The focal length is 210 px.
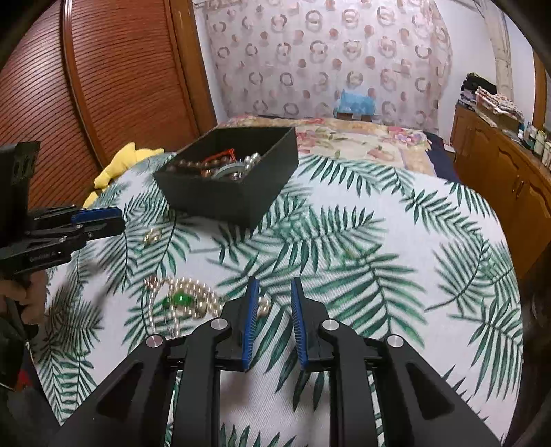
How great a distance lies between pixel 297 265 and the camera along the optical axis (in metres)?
0.168

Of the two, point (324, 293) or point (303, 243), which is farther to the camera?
point (303, 243)

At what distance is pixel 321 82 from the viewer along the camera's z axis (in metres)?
1.554

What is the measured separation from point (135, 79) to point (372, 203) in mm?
1241

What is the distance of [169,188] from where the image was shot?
212 millimetres

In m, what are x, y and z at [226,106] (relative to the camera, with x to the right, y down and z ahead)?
(-0.538, -1.412, 2.032)

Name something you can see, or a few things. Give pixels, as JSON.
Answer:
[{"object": "pearl necklace", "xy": [186, 302]}]

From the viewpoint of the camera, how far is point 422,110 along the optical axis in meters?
1.307

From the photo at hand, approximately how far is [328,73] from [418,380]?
6.900 ft

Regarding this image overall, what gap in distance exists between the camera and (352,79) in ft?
4.741

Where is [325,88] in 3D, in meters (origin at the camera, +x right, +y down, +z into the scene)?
(0.471, -1.325, 1.590)

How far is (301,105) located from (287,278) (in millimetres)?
2079

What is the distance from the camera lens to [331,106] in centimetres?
170.1

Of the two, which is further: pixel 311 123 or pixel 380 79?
pixel 380 79

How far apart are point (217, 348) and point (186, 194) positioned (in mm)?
175

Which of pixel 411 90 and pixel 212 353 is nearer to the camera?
pixel 212 353

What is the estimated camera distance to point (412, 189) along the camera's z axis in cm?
21.2

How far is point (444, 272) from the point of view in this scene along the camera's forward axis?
13.5 centimetres
